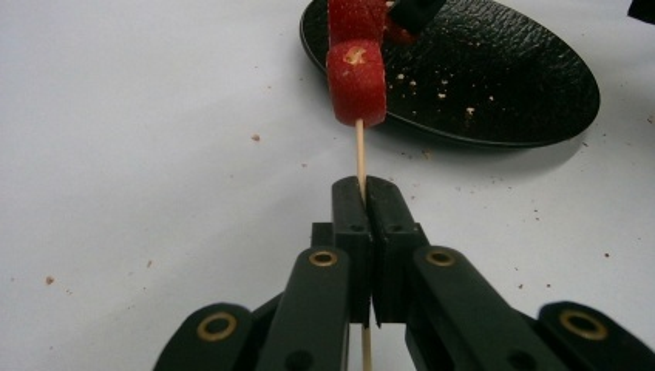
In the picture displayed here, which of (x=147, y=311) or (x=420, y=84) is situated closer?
(x=147, y=311)

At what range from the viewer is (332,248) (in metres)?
0.073

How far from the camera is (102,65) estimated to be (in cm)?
21.0

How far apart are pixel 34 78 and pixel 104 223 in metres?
0.122

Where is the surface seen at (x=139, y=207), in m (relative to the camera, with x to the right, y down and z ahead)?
(-0.085, 0.010, 0.150)

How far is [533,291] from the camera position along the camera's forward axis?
5.80 inches

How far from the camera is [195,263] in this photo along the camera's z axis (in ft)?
0.449

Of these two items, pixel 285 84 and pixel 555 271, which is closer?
pixel 555 271

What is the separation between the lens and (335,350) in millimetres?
48

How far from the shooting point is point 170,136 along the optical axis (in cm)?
17.9

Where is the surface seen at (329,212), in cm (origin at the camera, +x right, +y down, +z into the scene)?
(0.1, 1.3, 16.1)

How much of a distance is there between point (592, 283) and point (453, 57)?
0.175 metres

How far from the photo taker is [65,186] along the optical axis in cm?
15.2

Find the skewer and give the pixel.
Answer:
(360, 152)

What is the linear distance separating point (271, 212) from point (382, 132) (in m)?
0.087

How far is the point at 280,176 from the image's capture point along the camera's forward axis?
0.560ft

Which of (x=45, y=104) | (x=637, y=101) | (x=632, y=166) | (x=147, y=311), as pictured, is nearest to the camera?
(x=147, y=311)

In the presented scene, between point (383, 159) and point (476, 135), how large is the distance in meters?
0.050
